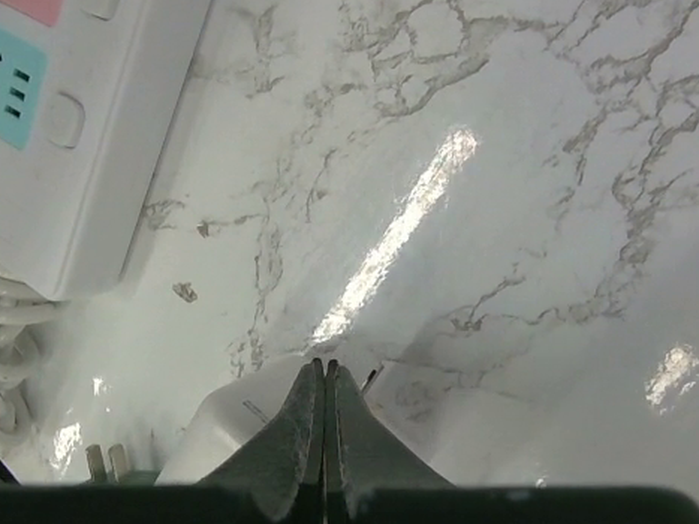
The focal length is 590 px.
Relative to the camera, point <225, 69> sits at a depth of 19.9 centimetres.
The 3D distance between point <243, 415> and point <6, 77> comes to 14.5 centimetres.
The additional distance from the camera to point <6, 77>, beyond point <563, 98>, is 4.0 centimetres.
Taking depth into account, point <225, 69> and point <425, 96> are 7.1 centimetres apart.
